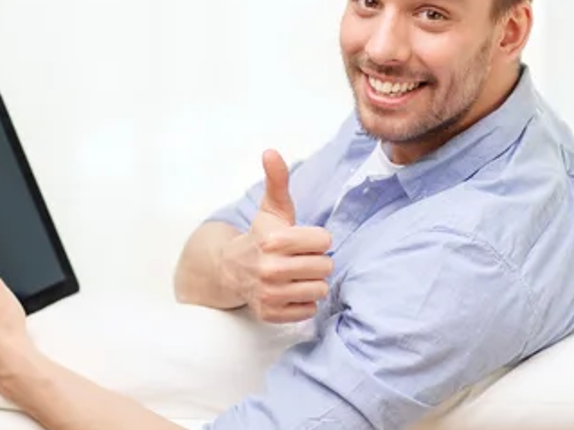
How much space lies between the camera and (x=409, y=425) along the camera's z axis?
4.79ft

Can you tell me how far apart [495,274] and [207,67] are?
1774 mm

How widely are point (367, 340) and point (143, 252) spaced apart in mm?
1825

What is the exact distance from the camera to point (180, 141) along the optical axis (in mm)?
3214

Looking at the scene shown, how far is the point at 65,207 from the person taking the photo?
3263 mm

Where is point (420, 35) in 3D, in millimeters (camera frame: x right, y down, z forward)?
(138, -187, 1620)

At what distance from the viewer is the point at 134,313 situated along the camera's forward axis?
162cm

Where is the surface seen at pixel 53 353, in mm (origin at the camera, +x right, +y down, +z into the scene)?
(-238, 141, 1592)

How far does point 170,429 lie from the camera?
4.96ft

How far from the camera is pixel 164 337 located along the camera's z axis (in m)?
1.58

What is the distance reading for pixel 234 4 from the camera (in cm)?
315

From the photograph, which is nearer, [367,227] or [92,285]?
[367,227]

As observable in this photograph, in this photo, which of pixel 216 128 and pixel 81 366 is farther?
pixel 216 128

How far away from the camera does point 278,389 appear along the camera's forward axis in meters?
1.49

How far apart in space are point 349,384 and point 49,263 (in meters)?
0.63

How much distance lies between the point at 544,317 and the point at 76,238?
188cm

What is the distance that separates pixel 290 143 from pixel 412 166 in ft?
4.97

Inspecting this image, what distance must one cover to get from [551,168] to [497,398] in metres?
0.28

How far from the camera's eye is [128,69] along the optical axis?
319 cm

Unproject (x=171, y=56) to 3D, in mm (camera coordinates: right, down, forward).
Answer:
(-235, -323, 3181)
